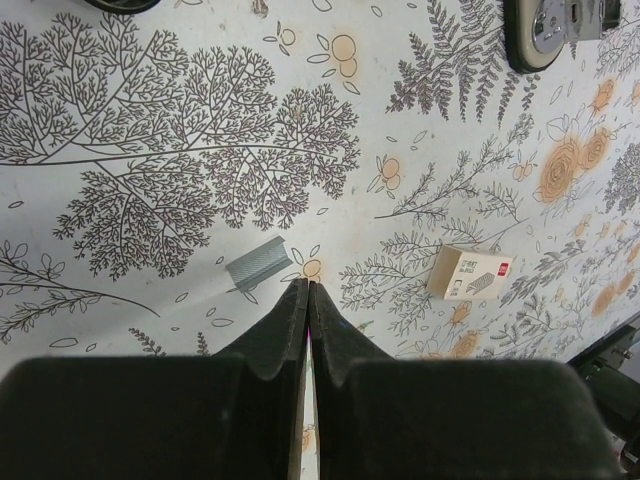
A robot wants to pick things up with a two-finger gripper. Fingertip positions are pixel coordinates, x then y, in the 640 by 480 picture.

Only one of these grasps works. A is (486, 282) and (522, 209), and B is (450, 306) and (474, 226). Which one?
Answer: B

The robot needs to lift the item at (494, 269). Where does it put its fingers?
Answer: [[449, 306], [481, 229]]

